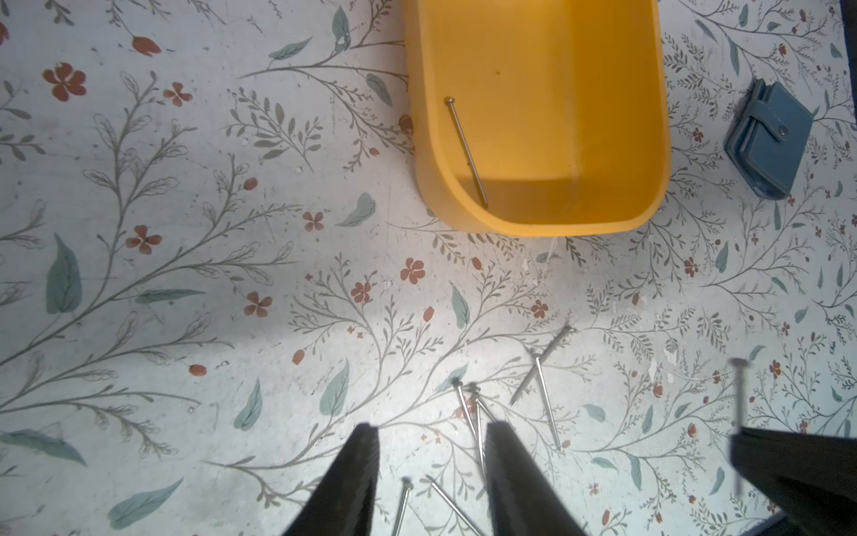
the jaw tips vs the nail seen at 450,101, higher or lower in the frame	Lower
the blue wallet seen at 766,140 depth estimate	12.3 inches
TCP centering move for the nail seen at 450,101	Right by 0.6 inches; up by 3.6 inches
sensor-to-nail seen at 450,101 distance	8.2 inches
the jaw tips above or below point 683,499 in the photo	Above
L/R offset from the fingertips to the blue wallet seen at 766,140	Right by 13.9 inches
